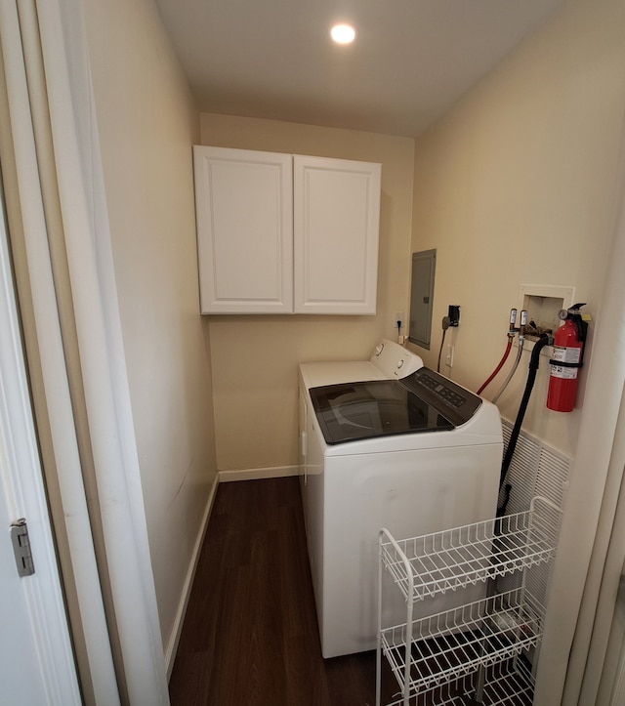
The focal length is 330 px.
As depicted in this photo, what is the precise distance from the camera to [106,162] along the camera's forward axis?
90 cm

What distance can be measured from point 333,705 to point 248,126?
299cm

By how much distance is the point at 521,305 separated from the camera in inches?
56.0

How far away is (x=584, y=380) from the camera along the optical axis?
1149 mm

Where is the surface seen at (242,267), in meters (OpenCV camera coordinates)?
(-0.43, -0.52, 2.00)

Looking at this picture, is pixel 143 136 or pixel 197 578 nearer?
pixel 143 136

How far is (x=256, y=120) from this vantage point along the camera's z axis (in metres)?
2.14

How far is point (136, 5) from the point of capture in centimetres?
110

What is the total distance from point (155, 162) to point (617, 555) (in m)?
1.99

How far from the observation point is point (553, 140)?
4.10 feet

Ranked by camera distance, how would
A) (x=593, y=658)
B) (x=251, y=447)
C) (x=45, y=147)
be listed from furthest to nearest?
(x=251, y=447)
(x=593, y=658)
(x=45, y=147)

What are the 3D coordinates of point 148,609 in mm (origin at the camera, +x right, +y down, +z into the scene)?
(-450, 707, 906)

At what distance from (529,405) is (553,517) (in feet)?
1.40

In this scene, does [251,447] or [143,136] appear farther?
[251,447]

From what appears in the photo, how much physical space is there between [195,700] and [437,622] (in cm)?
101

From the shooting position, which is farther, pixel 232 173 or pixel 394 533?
pixel 232 173

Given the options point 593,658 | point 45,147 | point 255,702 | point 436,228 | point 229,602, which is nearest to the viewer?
point 45,147

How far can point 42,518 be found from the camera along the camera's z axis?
2.30 feet

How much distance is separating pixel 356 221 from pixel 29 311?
1795 millimetres

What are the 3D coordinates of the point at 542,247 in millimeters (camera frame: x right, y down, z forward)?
(916, -420, 1311)

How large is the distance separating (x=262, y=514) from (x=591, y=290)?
216 cm

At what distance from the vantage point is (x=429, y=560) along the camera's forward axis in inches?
53.6

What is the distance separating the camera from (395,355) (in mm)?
2121
